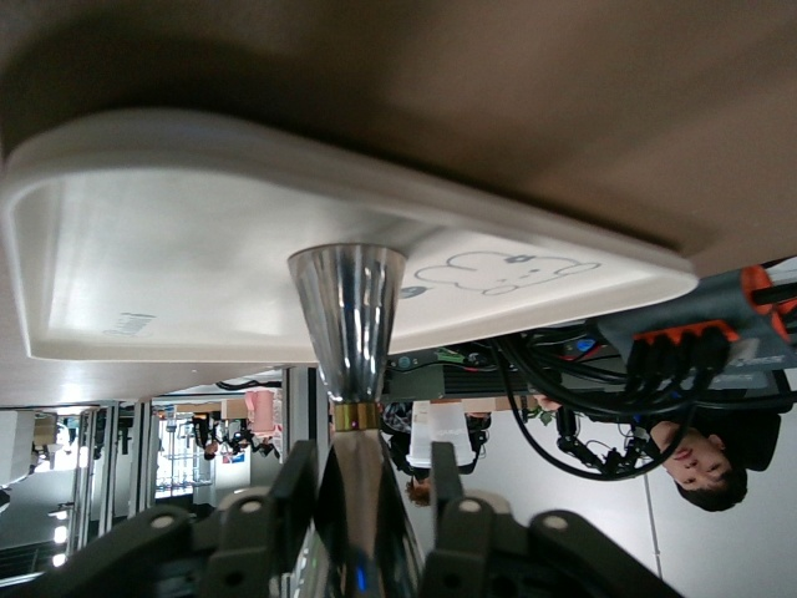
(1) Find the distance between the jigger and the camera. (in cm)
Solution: 12.6 cm
